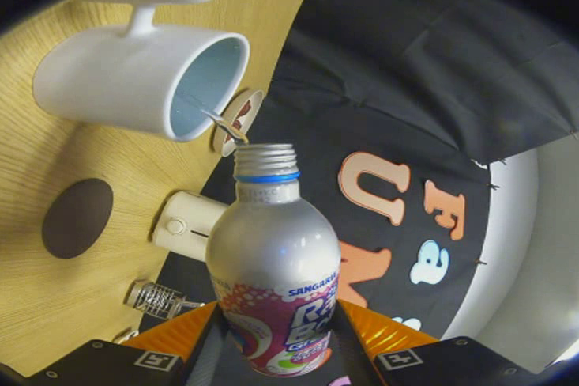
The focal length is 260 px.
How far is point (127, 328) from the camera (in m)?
0.45
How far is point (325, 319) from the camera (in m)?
0.12
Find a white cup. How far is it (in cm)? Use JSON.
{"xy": [129, 77], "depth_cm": 7.5}
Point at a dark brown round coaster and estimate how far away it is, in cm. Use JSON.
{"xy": [77, 215], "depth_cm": 16.9}
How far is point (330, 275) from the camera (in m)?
0.11
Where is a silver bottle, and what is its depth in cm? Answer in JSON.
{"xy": [274, 243], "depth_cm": 9.9}
